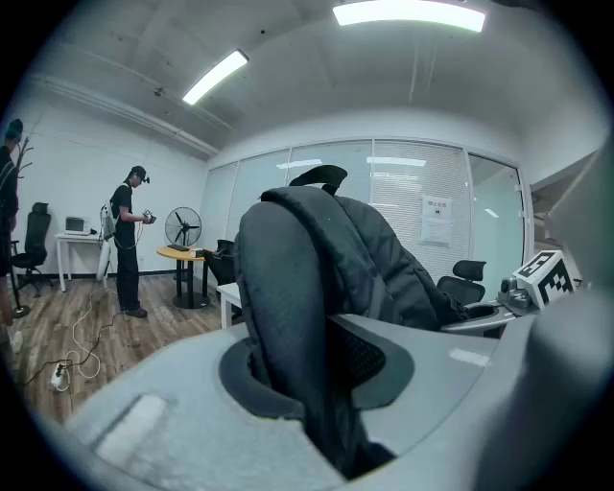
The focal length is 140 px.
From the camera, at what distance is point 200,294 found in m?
2.040

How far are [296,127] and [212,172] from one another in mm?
2041

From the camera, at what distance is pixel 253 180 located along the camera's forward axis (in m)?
2.079

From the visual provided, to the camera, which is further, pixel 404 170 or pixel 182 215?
pixel 182 215

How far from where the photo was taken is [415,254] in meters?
1.260

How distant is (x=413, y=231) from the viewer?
1.281m

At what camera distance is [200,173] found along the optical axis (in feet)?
8.428

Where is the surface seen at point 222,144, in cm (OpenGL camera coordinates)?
(-188.7, 216.4, -250.2)

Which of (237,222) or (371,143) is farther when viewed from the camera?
(237,222)

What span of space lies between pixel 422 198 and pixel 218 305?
9.889 feet

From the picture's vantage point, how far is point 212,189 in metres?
2.520

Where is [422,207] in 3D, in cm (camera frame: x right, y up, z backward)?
(116.4, 37.2, -124.4)

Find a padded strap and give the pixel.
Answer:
(289, 317)

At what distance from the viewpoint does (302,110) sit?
5.887 ft

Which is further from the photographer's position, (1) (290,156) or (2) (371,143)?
(1) (290,156)

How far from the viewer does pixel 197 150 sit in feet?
7.927

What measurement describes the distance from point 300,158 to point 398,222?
1.461m

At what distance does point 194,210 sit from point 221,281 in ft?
6.276
